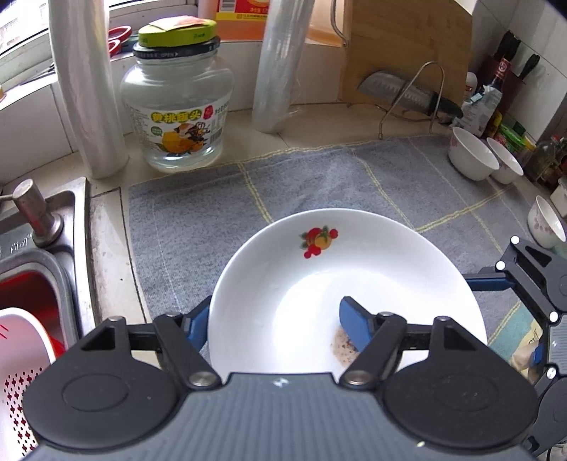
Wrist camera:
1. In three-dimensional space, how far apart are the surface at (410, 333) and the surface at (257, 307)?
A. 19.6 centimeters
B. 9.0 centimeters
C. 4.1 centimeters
B
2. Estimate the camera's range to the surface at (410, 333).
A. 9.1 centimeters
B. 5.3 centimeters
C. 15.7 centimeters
A
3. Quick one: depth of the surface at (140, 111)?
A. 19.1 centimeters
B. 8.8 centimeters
A
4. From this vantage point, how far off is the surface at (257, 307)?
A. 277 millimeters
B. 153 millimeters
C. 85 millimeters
B
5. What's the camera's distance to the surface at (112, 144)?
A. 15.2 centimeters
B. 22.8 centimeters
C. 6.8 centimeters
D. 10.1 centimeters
B
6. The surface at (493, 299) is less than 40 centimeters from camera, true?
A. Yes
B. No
A
